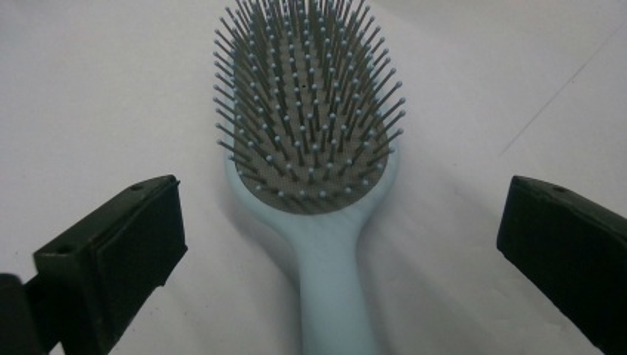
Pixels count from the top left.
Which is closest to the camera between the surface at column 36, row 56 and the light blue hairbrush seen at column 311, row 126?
Between the surface at column 36, row 56 and the light blue hairbrush seen at column 311, row 126, the one closer to the camera is the light blue hairbrush seen at column 311, row 126.
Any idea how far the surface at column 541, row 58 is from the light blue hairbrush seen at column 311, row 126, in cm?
distance from the surface at column 541, row 58 to the light blue hairbrush seen at column 311, row 126 is roughly 13.9 centimetres
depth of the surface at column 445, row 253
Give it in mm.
Relative to the camera, the surface at column 445, row 253 sits at a depth of 128 millimetres.
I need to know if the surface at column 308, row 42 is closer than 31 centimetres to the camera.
yep
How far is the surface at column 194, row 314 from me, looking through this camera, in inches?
The distance between the lens and the surface at column 194, row 314 is 4.8 inches.
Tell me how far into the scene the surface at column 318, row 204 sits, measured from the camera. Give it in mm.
The camera sees the surface at column 318, row 204 at a depth of 116 millimetres.
